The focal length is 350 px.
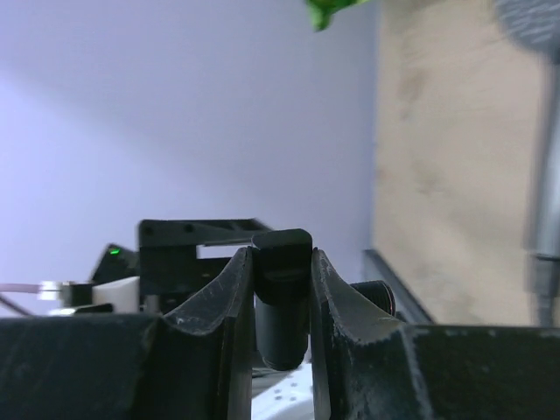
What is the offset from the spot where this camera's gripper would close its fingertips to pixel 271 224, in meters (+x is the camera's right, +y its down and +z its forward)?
(-0.030, 0.001, 0.557)

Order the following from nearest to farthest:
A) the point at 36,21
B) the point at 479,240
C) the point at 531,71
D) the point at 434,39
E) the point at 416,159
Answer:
the point at 531,71 → the point at 479,240 → the point at 434,39 → the point at 416,159 → the point at 36,21

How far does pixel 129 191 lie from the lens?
26.00 inches

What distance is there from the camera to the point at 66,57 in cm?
58.0

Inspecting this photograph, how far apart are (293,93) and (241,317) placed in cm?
59.7

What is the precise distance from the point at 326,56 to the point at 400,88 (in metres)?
0.170

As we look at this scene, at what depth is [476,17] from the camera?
1.059 ft

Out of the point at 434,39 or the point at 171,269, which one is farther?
the point at 434,39

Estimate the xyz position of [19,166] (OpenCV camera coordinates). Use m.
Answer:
(-0.492, -0.090, 0.626)

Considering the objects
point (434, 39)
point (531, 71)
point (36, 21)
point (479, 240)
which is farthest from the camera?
point (36, 21)

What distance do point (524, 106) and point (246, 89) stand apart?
1.510 ft

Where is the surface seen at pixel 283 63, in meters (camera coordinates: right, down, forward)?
(-0.007, -0.271, 0.612)

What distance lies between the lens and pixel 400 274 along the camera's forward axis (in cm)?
56.3

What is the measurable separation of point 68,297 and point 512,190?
14.50 inches

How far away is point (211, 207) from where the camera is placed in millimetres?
686

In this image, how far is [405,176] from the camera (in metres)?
0.514

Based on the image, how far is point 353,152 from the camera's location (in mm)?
670

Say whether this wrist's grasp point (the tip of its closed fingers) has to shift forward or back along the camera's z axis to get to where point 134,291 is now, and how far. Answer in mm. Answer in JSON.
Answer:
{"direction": "forward", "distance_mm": 130}

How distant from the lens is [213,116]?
2.074 feet

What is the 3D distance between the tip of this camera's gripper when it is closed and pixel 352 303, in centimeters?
6.5

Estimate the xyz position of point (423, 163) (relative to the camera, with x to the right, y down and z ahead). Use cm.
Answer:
(18.1, -6.9, 45.5)

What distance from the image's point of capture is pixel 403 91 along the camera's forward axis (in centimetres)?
49.7

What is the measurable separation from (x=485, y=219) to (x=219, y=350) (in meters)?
0.340

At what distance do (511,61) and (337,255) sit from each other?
511mm

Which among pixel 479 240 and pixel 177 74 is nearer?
pixel 479 240

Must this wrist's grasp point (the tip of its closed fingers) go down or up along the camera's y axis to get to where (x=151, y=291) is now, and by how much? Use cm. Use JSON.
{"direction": "down", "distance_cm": 4.5}

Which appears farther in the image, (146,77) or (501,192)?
(146,77)
